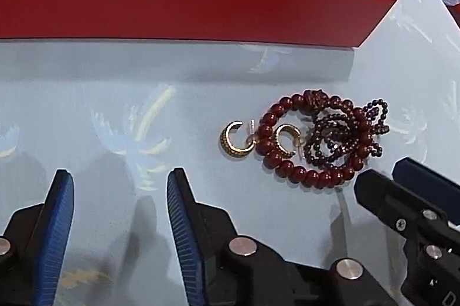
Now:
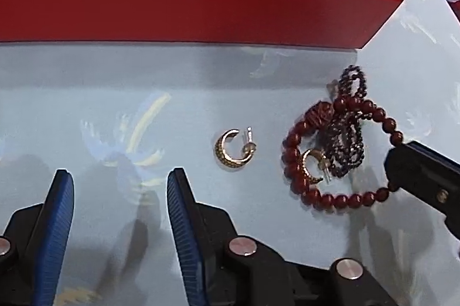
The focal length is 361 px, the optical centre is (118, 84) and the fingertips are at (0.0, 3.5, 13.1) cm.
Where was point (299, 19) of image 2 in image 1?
[298, 18]
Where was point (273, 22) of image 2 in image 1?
[272, 20]
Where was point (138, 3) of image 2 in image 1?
[145, 1]
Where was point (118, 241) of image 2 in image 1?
[124, 229]
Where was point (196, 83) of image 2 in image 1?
[199, 78]
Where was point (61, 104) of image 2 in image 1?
[72, 96]
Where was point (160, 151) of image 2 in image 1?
[167, 141]
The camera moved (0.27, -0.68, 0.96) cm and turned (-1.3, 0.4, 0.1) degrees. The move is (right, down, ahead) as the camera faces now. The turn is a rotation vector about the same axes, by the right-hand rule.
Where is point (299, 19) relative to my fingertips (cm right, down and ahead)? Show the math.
Match in image 1: (298, 18)
Lens distortion: large, but it mostly cancels out here
With the camera's turn undone = (298, 18) rotated by (1.3, -0.4, -0.1) degrees = (296, 9)
Parallax in y = 9 − 19 = -10 px
Pixels from centre = 9 − 84 = -75 px
Depth = (focal length × move down − pixels from centre × move ahead) / parallax = (361 × (-0.68) − (-75) × 0.96) / (-10) = (-245.48 − (-72)) / (-10) = -173.48 / (-10) = 17.3 cm
Right of the camera ≈ 9.6 cm
Down from the camera ≈ -3.5 cm
Offset = (right, down, depth) − fingertips = (9.6, -3.5, 17.3) − (0.0, 3.5, 13.1) = (9.6, -7.0, 4.2) cm
Would closing now pinch that exact spot? no
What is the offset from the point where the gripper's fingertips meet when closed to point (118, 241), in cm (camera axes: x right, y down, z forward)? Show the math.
Match in image 1: (124, 229)
Lens distortion: too large to triangulate
Depth ≈ 13.3 cm
Right of the camera ≈ 0.0 cm
Down from the camera ≈ 6.2 cm
Offset = (right, down, depth) − fingertips = (0.0, 6.2, 13.3) − (0.0, 3.5, 13.1) = (0.0, 2.7, 0.2) cm
Would closing now pinch that exact spot? no
